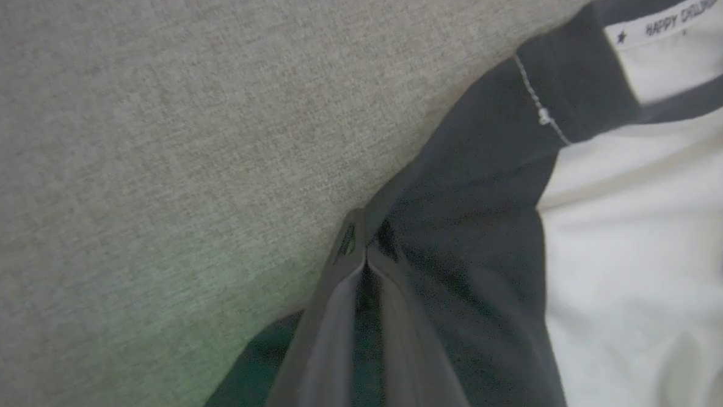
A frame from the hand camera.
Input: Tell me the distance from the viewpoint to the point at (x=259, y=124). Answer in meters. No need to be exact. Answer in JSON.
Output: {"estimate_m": 0.09}
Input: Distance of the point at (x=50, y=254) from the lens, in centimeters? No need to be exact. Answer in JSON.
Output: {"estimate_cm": 8}
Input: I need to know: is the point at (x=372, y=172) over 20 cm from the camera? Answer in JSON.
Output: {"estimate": false}
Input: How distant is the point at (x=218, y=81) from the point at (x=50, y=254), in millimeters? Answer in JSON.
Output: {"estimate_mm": 70}
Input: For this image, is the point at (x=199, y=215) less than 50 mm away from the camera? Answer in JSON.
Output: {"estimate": false}
